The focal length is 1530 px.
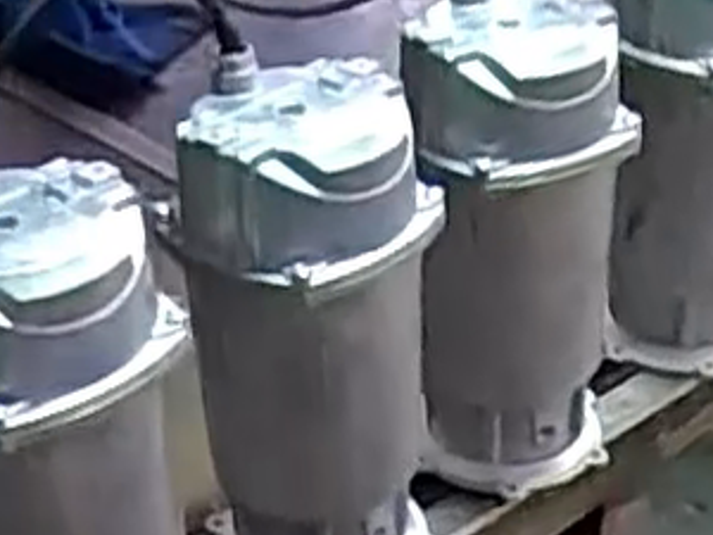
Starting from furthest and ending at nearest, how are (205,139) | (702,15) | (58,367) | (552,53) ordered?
(702,15), (552,53), (205,139), (58,367)

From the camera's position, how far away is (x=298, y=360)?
0.790 m

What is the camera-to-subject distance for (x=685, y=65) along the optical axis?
0.949 meters

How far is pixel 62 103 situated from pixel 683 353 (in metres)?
0.762

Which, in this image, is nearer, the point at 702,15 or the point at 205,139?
the point at 205,139

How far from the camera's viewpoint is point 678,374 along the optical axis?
1.069 m

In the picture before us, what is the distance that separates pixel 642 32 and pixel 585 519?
0.328m

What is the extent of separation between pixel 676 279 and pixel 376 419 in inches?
13.29

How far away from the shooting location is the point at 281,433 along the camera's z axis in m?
0.831

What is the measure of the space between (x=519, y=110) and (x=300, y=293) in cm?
17.8

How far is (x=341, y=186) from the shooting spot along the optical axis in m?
0.757

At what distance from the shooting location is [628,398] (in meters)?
1.055

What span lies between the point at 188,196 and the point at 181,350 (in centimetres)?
10.0

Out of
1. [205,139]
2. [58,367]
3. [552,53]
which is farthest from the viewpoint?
[552,53]

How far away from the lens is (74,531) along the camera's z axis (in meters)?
0.715

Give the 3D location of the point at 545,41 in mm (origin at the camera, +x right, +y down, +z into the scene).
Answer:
(105, -125, 859)

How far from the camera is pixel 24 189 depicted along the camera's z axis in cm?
71.3

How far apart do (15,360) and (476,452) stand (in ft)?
1.265

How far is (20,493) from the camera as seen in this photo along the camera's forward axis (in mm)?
702

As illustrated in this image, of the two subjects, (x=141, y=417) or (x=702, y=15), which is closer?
(x=141, y=417)

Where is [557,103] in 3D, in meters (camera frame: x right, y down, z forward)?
(0.111, -0.090, 0.849)

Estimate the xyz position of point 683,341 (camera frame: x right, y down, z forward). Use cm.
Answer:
(23.7, 5.4, 110.5)

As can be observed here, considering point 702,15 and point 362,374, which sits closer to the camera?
point 362,374
